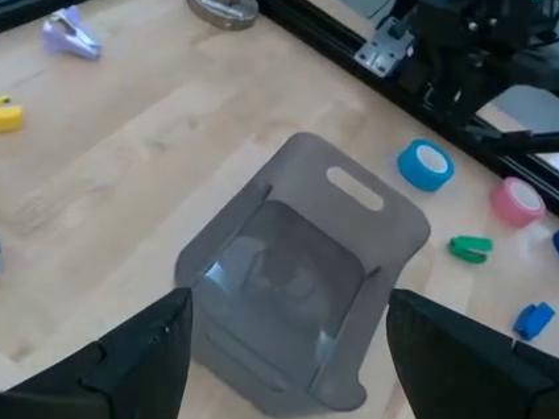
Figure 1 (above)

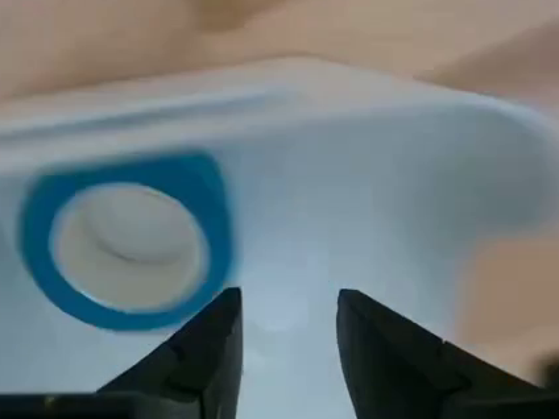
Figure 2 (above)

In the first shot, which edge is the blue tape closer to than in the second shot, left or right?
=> right
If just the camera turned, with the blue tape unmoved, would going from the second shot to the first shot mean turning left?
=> yes
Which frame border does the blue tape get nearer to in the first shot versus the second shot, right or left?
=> right
